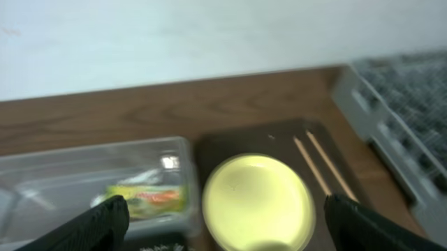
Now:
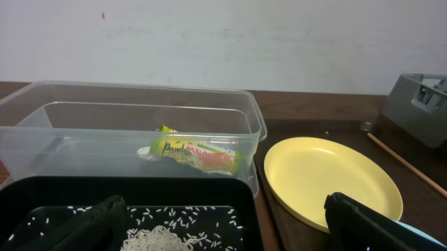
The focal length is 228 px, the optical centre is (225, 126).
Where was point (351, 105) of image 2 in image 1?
[303, 88]
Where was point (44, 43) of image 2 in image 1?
out of view
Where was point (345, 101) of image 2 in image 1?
[298, 82]
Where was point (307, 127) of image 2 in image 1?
[253, 133]
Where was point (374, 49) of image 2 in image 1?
[329, 25]
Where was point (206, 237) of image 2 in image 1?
out of view
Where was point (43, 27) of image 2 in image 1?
out of view
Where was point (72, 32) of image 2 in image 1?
out of view
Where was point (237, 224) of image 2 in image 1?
out of view
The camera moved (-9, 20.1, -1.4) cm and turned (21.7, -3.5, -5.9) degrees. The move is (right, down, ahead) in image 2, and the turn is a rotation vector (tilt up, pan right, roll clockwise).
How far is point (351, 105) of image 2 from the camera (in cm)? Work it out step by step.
Same point in image 1: (303, 88)
Lens distortion: small
Without the rotation = (303, 88) rotated by (-21.7, 3.5, 5.9) degrees = (320, 185)
Parallax in y = 185 - 105 = 80 px
Pixels from centre = 185 - 126 = 59 px
Depth = (focal length · move down - pixels from centre · move ahead) / parallax = (228 · 20.1 - 59 · (-1.4)) / 80 = (4582.8 - (-82.6)) / 80 = 4665.4 / 80 = 58.3 cm
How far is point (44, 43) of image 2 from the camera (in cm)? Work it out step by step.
Same point in image 1: out of view, so can't triangulate
Depth ≈ 51.3 cm
